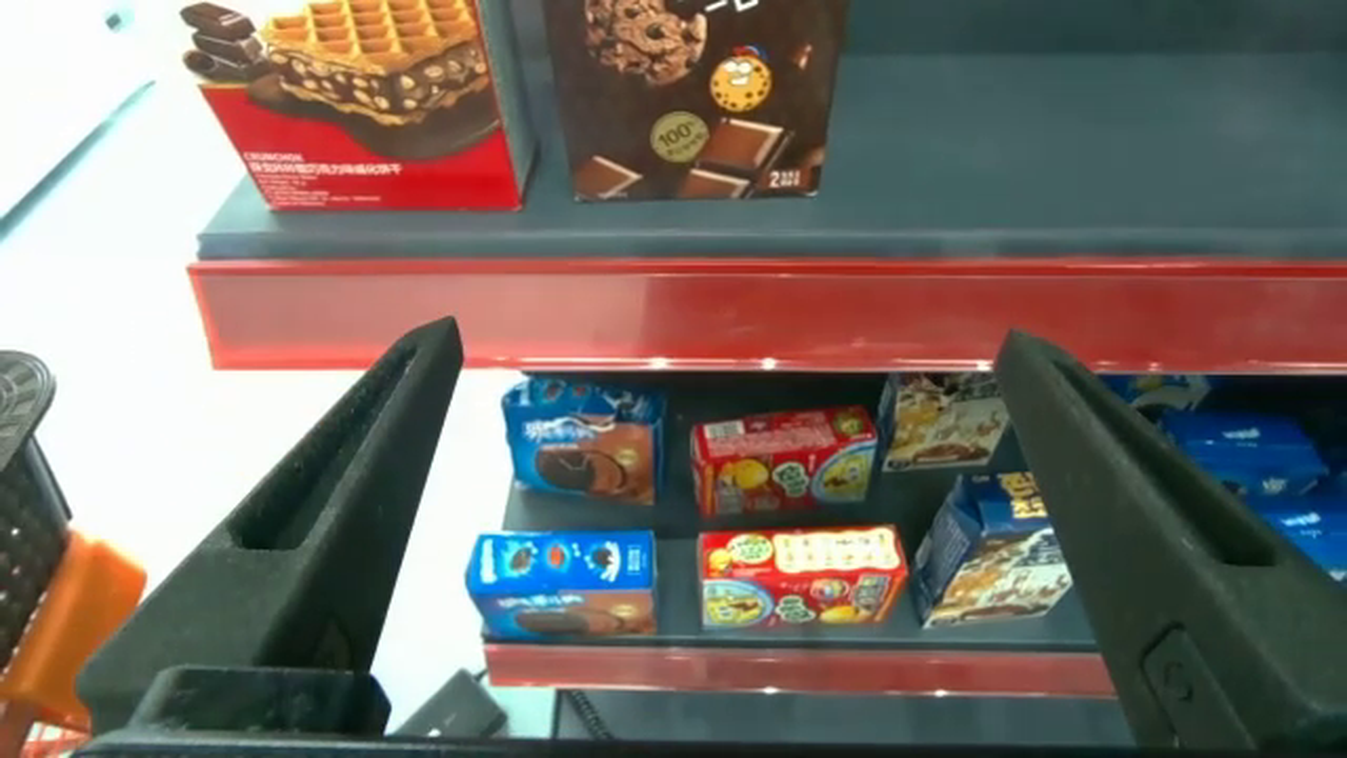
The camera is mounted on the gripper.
Query: A hand reaching in from which edge of the photo is less likely to knock the waffle box at column 363, row 91, right or left?
Result: right
Query: Which way should the camera pan to push the waffle box at column 363, row 91 further from the centre of the view, right or left?
Result: right
